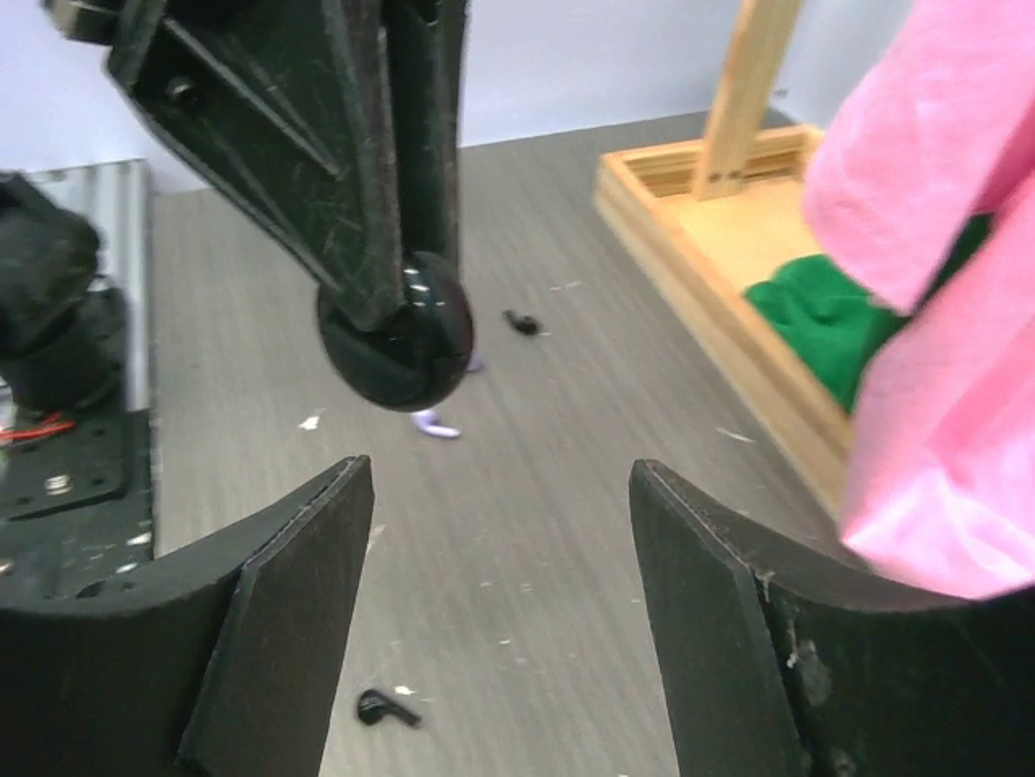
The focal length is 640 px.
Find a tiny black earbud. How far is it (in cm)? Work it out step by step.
Location: (375, 704)
Edges: (356, 706), (409, 710)
Apparent span = sqrt((409 - 356)^2 + (710 - 706)^2) = 53 px
Real span: about 2.6 cm
Depth = focal length * real span / apparent span = 640 * 2.6 / 53 = 31.4 cm
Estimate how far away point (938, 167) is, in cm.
19.2
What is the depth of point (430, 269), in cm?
16.1
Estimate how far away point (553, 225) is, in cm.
59.0
